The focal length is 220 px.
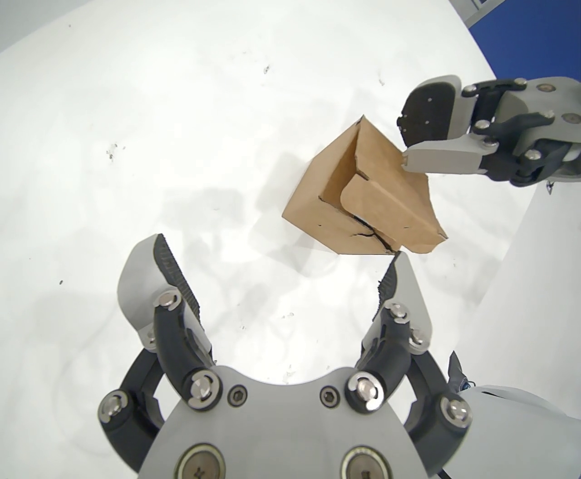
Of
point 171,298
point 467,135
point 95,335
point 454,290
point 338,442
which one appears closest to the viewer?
point 338,442

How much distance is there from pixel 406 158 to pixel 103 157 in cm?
24.6

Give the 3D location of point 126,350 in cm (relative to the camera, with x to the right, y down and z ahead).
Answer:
(-13.3, 9.0, 17.8)

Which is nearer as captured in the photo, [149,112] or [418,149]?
[418,149]

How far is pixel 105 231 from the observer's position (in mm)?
175

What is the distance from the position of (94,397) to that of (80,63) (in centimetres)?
28.7

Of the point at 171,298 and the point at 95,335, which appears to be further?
the point at 95,335

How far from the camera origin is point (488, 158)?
13.0 centimetres

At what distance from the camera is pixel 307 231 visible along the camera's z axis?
0.225m

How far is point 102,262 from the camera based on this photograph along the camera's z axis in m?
0.174

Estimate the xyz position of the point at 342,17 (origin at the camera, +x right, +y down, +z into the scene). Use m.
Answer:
(0.078, -0.296, 0.261)

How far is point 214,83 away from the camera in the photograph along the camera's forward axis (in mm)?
207

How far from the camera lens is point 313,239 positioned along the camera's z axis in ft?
0.782

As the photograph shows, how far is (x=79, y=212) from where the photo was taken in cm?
16.9

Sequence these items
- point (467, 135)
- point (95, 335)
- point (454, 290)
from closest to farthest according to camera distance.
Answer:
point (467, 135)
point (95, 335)
point (454, 290)

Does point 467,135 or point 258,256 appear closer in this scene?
point 467,135

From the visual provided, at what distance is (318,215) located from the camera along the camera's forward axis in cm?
18.1

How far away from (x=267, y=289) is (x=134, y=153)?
0.173 meters

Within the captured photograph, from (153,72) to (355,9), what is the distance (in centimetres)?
28.1

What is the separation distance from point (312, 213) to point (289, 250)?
0.058 metres

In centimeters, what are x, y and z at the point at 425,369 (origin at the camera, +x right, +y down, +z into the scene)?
(5.2, 4.5, 7.6)

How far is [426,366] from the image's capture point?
7.6cm

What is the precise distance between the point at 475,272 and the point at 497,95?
286 millimetres
